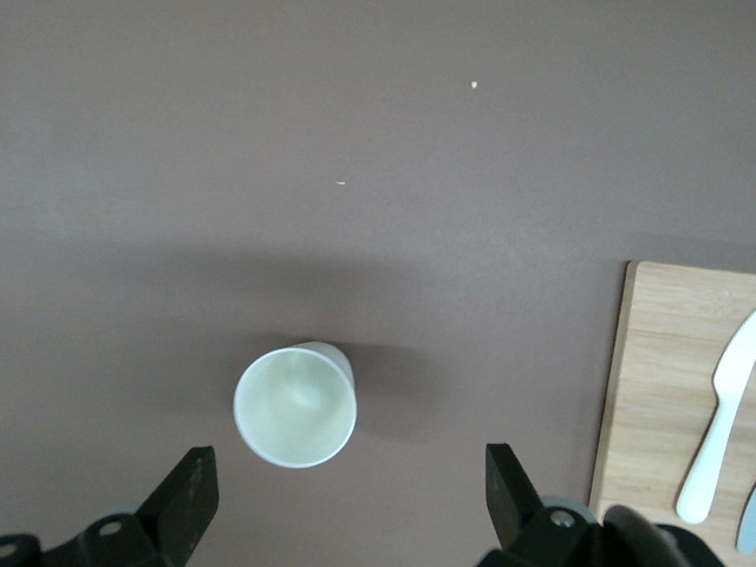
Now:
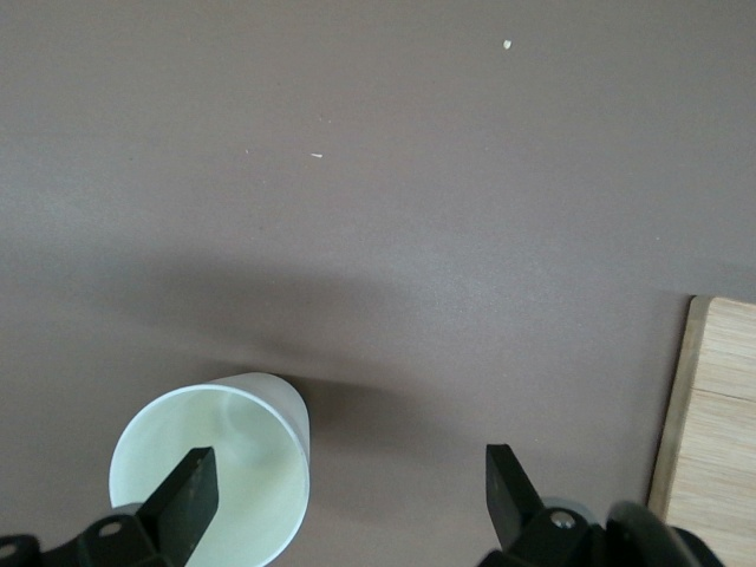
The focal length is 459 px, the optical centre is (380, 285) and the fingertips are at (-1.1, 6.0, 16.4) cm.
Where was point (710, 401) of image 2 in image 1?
[641, 337]
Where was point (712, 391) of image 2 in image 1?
[643, 330]
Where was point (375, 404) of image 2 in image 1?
[398, 357]
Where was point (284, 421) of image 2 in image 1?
[339, 370]
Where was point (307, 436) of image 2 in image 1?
[353, 382]
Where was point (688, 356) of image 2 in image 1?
[625, 306]
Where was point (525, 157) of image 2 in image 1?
[494, 168]
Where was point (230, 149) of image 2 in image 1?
[277, 184]
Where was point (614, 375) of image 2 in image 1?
[572, 324]
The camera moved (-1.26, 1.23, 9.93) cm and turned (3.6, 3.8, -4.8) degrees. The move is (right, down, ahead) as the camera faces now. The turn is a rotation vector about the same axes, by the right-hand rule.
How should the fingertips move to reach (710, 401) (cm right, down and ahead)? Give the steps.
In image 1: (641, 337)
Lens distortion: small
Corrected for the turn = (641, 337) rotated by (-3.6, -3.8, 4.8) degrees = (598, 384)
Parallax in x = 598 - 710 = -112 px
Pixels from centre = 598 - 380 = 218 px
Depth = (focal length × move right - pixels from centre × move ahead) / parallax = (459 × (-1.26) - 218 × 9.93) / (-112) = (-578.34 - 2164.74) / (-112) = -2743.08 / (-112) = 24.5 cm
Right of the camera ≈ 17.9 cm
Down from the camera ≈ 6.3 cm
From the fingertips = (right, down, depth) - fingertips = (17.9, 6.3, 24.5) - (-1.1, 6.0, 16.4) = (19.0, 0.3, 8.1) cm
Would the fingertips close on that exact spot? no
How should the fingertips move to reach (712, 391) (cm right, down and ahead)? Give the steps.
In image 1: (643, 330)
Lens distortion: small
Corrected for the turn = (643, 330) rotated by (-3.6, -3.8, 4.8) degrees = (601, 377)
Parallax in x = 601 - 712 = -111 px
Pixels from centre = 601 - 380 = 221 px
Depth = (focal length × move right - pixels from centre × move ahead) / parallax = (459 × (-1.26) - 221 × 9.93) / (-111) = (-578.34 - 2194.53) / (-111) = -2772.87 / (-111) = 25.0 cm
Right of the camera ≈ 18.3 cm
Down from the camera ≈ 5.9 cm
From the fingertips = (right, down, depth) - fingertips = (18.3, 5.9, 25.0) - (-1.1, 6.0, 16.4) = (19.4, -0.1, 8.6) cm
Would the fingertips close on that exact spot? no
